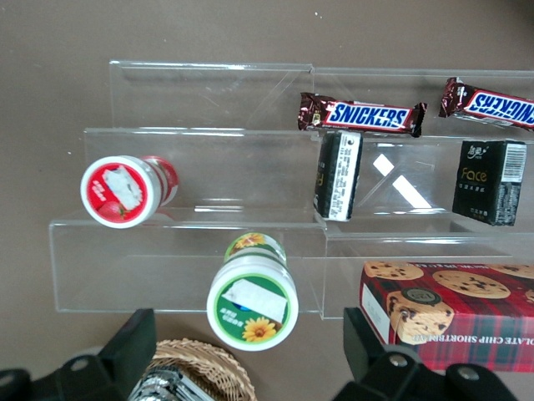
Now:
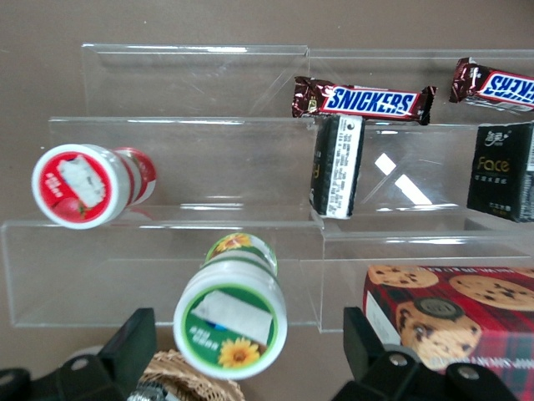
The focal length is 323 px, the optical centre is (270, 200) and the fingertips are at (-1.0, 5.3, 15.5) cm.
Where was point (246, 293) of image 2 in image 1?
[266, 281]
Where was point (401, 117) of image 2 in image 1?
[396, 130]
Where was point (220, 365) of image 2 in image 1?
[244, 339]
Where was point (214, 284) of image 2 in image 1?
[241, 274]
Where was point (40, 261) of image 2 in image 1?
[80, 256]
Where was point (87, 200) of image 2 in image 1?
[126, 204]
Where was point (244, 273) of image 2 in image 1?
[264, 265]
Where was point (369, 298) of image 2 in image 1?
[364, 289]
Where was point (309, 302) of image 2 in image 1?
[313, 293]
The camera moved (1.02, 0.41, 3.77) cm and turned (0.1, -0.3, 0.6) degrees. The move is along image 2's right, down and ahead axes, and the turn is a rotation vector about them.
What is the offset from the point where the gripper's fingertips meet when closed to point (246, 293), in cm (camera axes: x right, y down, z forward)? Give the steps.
Same point in image 1: (266, 281)
Lens distortion: small
Corrected for the turn = (266, 281) rotated by (-0.1, 0.3, -0.6) degrees = (269, 282)
Shift in x = 269 - 246 = 23 px
Pixels from centre = 269 - 270 = -1 px
Depth = (focal length * move right - pixels from centre * move ahead) / shift = (323 * 1.02 - (-1) * 3.77) / 23 = (329.46 - (-3.77)) / 23 = 333.23 / 23 = 14.5 cm
Right of the camera = (x - centre x) * depth / focal length = (246 - 270) * 14.5 / 323 = -1.1 cm
Down from the camera = (y - centre y) * depth / focal length = (293 - 200) * 14.5 / 323 = 4.2 cm
From the fingertips = (right, down, depth) - fingertips = (-1.1, 4.2, 14.5) - (-1.0, 5.3, 15.5) = (-0.1, -1.1, -1.0) cm
Between the fingers? maybe
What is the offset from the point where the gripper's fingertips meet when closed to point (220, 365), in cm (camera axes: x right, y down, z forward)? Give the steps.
Same point in image 1: (244, 339)
Lens distortion: small
Corrected for the turn = (244, 339) rotated by (-0.1, 0.3, -0.6) degrees = (247, 340)
Shift in x = 247 - 220 = 27 px
Pixels from centre = 247 - 270 = -23 px
Depth = (focal length * move right - pixels from centre * move ahead) / shift = (323 * 1.02 - (-23) * 3.77) / 27 = (329.46 - (-86.71)) / 27 = 416.17 / 27 = 15.4 cm
Right of the camera = (x - centre x) * depth / focal length = (220 - 270) * 15.4 / 323 = -2.4 cm
Down from the camera = (y - centre y) * depth / focal length = (365 - 200) * 15.4 / 323 = 7.9 cm
From the fingertips = (right, down, depth) - fingertips = (-2.4, 7.9, 15.4) - (-1.0, 5.3, 15.5) = (-1.4, 2.6, -0.1) cm
Between the fingers? no
